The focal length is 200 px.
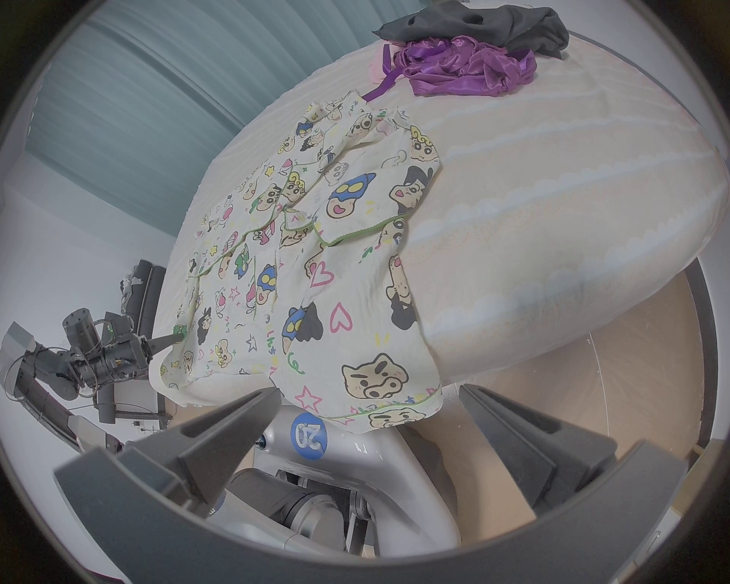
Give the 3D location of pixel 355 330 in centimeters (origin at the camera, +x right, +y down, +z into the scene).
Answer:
(-0.6, 2.9, 14.7)

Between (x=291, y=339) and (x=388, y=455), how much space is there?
11.03 inches

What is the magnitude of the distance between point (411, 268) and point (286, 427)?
418mm

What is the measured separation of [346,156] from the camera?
0.237m

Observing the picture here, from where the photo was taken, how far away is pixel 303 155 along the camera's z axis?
0.949ft

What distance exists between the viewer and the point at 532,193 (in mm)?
121

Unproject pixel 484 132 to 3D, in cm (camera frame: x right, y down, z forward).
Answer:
(13.2, -17.4, 15.6)

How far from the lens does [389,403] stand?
5.75 inches

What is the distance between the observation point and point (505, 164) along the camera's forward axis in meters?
0.138

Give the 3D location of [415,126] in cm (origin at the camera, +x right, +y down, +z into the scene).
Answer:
(5.6, -17.9, 17.1)

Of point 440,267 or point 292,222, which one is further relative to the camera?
point 292,222

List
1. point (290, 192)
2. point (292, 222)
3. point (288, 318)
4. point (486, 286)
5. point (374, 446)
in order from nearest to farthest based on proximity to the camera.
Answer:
point (486, 286) < point (288, 318) < point (292, 222) < point (290, 192) < point (374, 446)

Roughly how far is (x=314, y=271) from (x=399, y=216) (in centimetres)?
8.6

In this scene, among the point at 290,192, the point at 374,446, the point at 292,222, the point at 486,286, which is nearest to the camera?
the point at 486,286

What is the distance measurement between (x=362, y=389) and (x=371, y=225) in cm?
13.3

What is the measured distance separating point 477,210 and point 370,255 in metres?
0.096

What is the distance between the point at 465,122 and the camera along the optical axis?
170 mm

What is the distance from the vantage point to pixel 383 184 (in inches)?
6.22

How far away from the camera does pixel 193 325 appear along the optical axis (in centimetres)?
29.8

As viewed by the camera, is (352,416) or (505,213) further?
(352,416)

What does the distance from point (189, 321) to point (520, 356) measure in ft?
1.683

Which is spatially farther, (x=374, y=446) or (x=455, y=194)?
(x=374, y=446)

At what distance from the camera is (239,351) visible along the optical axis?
21.8 centimetres
